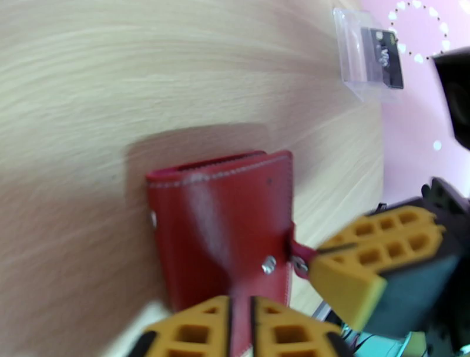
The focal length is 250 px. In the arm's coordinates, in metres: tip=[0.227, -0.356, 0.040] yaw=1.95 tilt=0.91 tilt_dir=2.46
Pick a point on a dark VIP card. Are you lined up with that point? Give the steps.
Dark VIP card: at (384, 40)
Going straight down, the gripper lands at: (222, 295)
Offset right in the image ≈ 0.248 m
Offset up in the image ≈ 0.225 m
Image right, in the arm's axes = (cos(yaw), sin(yaw)) = (cos(1.95), sin(1.95)) = (-0.370, 0.929)
Image up, in the arm's axes = (-sin(yaw), cos(yaw)) = (-0.929, -0.370)
Move = offset right * image right + offset up * image up = 0.248 * (-0.370, 0.929) + 0.225 * (-0.929, -0.370) = (-0.301, 0.147) m
Goal = tip + move = (0.227, -0.356) + (-0.301, 0.147) = (-0.074, -0.209) m
Distance to move = sqrt((-0.301)^2 + 0.147^2) = 0.335 m
Lined up (within 0.02 m)? 0.335 >= 0.02, so no
